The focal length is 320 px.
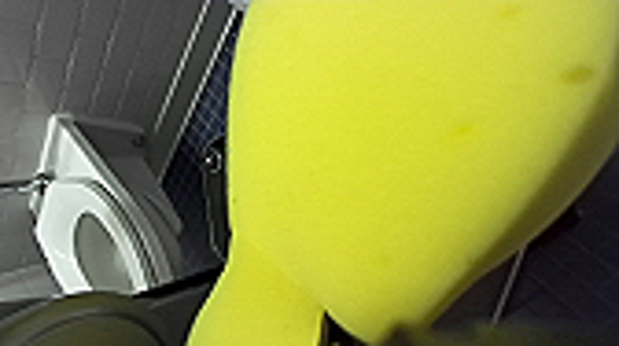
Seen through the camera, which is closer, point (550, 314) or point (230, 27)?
point (550, 314)

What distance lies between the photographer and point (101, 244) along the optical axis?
3.048 ft

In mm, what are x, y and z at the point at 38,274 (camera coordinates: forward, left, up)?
(1189, 977, -367)

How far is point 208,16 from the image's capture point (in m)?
1.024

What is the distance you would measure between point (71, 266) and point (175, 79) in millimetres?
649

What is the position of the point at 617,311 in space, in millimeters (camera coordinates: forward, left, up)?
(556, -552, -236)

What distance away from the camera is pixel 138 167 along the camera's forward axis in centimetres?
109.2

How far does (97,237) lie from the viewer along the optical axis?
92.3cm

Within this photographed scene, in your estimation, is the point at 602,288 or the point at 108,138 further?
the point at 108,138

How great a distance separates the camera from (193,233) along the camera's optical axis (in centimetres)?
127.6

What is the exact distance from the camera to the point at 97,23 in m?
0.833

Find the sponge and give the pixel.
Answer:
[407, 156]

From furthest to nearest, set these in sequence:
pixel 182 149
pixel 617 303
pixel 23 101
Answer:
pixel 182 149 > pixel 23 101 > pixel 617 303

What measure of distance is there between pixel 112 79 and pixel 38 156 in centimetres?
31.7

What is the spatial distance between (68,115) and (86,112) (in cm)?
4.8

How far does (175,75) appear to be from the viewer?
3.529ft

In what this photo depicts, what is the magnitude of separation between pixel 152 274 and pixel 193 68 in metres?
0.705

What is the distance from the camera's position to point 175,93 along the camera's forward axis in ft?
3.673
